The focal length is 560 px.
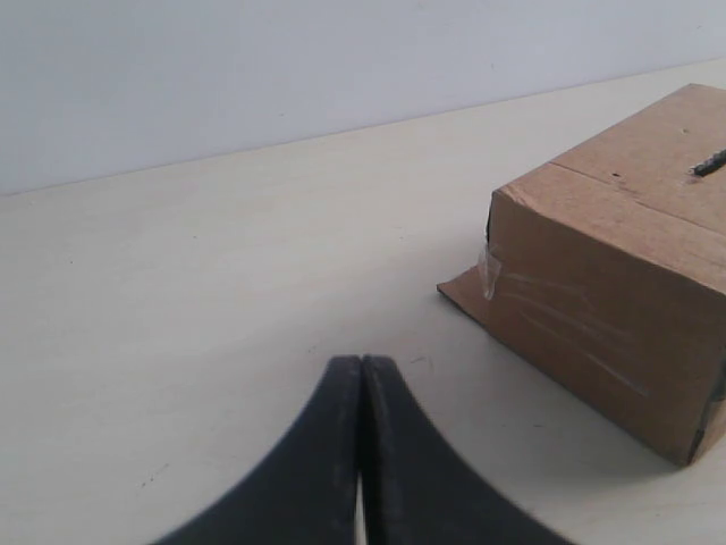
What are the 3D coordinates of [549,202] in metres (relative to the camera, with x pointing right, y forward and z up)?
(0.098, 0.291, 0.023)

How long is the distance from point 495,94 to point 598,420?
0.46 metres

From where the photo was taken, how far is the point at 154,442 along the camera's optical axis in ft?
1.09

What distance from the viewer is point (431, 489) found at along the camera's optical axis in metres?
0.07

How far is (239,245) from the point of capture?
0.49 m

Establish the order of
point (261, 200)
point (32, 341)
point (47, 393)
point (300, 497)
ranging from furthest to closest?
point (261, 200), point (32, 341), point (47, 393), point (300, 497)

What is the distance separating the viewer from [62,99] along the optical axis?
1.953 feet

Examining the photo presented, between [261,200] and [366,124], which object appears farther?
[366,124]

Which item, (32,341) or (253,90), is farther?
(253,90)

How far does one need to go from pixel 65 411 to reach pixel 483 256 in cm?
28.4

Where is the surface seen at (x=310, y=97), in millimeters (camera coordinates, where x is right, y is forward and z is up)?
(-57, 634, 170)

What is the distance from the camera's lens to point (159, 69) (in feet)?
1.94

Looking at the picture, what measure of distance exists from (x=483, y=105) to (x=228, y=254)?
0.37 m

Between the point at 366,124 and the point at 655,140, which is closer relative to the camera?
the point at 655,140

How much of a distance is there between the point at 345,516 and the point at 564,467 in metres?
0.26

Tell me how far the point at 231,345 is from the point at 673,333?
10.61 inches

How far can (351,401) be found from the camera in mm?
94

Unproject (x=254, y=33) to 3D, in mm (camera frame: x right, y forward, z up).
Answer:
(-111, 585, 223)

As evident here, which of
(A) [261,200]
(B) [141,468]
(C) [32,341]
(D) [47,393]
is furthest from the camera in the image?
(A) [261,200]

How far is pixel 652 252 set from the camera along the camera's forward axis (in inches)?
9.74

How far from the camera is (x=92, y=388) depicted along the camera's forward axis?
37.6 centimetres

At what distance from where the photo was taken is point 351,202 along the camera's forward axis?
527mm

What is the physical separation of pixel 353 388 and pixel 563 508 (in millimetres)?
216
